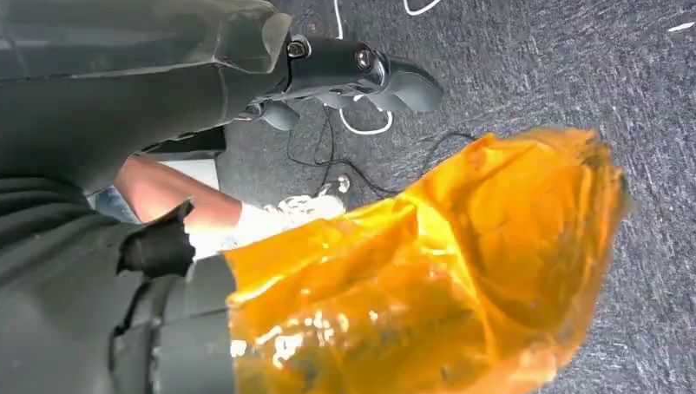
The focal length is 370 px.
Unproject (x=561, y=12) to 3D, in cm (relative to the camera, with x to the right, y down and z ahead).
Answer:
(27.8, -24.1, 47.7)

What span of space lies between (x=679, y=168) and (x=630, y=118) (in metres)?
0.08

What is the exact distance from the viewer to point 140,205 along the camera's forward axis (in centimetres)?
50.2

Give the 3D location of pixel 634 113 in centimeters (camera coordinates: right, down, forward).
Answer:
(33.9, -9.9, 43.3)

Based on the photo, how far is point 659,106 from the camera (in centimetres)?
41.4

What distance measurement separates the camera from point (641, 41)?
418 mm

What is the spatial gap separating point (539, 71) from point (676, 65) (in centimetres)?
14.8

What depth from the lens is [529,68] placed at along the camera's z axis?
1.703ft

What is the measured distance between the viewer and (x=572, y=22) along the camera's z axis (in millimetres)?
468

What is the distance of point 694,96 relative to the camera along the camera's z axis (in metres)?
0.39

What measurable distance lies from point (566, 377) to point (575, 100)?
0.40 metres

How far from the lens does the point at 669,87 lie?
40.5 centimetres

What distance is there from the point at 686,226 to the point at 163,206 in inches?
25.49

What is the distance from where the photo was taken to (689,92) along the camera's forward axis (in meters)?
0.39

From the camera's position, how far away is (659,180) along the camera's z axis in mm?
425

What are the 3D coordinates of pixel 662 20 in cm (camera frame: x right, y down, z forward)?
(34.5, -19.4, 40.2)
